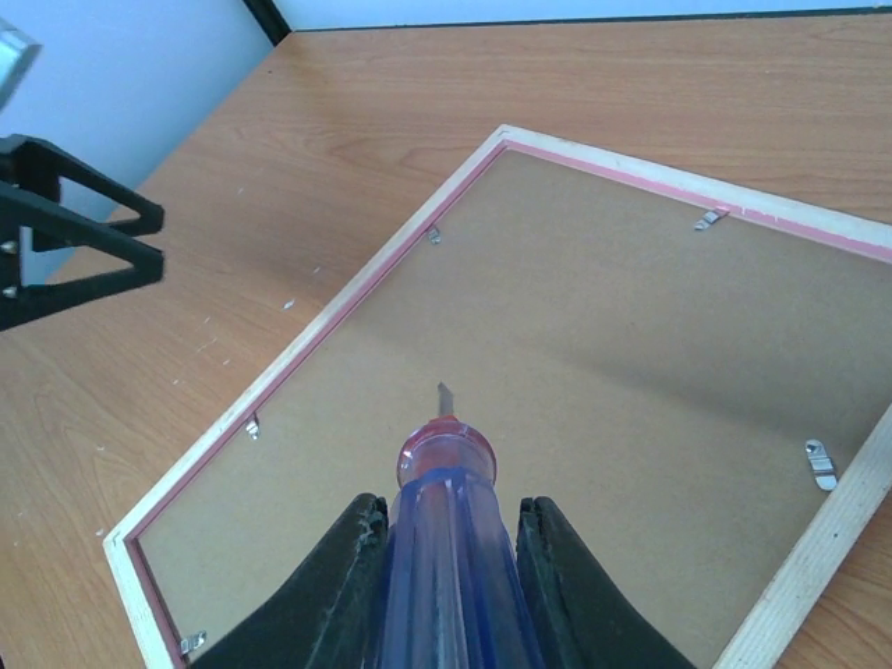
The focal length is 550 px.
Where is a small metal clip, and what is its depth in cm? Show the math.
Position in the image: (823, 466)
Edge pixels: (813, 440), (831, 490)
Size in the image = √((831 − 813)² + (490 − 440)²) = 53 px
Real size ≈ 2.3 cm
Depth = focal length × real size ÷ size in the image = 550 × 2.3 ÷ 53 = 23.9 cm
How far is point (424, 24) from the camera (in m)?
0.691
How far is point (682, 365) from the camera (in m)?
0.297
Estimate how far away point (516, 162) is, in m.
0.449
